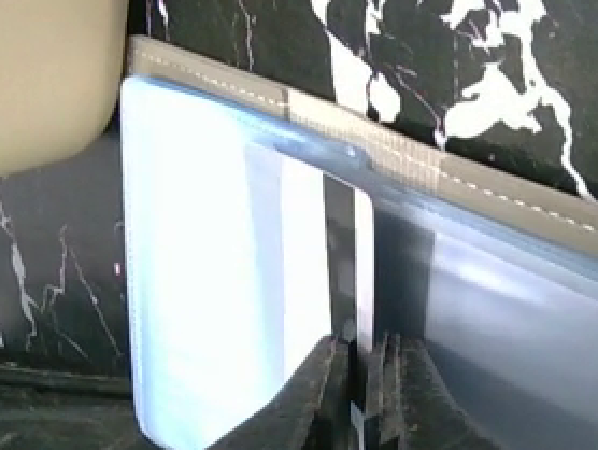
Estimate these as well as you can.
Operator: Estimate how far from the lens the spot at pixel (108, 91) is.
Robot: 21.0 cm
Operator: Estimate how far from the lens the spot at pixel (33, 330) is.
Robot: 31.4 cm
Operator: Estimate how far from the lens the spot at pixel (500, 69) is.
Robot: 13.2 cm
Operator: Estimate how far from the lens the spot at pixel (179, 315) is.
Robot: 20.3 cm
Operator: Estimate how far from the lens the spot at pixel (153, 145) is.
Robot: 18.9 cm
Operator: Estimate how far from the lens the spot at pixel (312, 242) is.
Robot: 16.2 cm
